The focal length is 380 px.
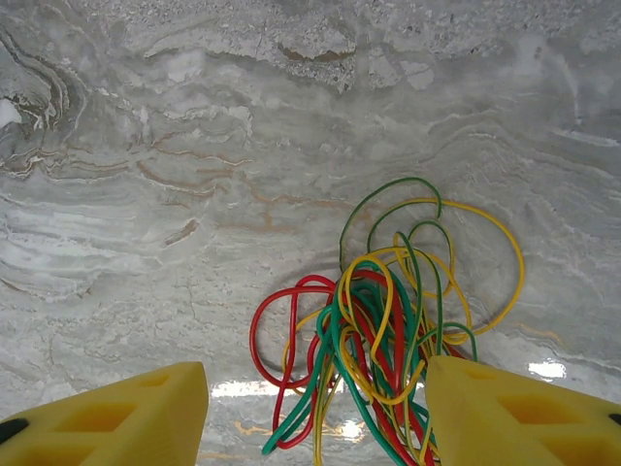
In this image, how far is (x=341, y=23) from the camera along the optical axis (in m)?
0.18

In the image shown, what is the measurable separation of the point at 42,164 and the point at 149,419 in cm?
23.6

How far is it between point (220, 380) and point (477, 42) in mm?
215

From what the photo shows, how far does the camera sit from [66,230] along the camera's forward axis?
0.773 ft

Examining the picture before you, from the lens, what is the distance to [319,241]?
19.3 centimetres

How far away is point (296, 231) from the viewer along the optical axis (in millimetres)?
196

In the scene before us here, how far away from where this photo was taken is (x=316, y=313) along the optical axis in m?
0.19

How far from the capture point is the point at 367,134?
18.4 centimetres

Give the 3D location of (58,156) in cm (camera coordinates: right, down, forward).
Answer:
(-15.8, -4.8, 23.4)

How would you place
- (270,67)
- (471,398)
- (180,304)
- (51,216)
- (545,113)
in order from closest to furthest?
(471,398)
(545,113)
(270,67)
(180,304)
(51,216)

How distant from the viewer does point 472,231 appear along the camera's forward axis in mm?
174

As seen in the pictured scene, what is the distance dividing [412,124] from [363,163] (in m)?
0.03

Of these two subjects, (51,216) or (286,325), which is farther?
(51,216)

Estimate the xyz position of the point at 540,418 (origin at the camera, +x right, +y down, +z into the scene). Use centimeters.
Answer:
(4.3, 3.5, 7.1)

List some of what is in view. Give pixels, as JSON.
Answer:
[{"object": "cables", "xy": [388, 325]}]

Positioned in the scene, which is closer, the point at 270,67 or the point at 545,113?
the point at 545,113

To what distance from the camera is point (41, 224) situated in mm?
241

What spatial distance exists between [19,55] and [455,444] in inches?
12.15
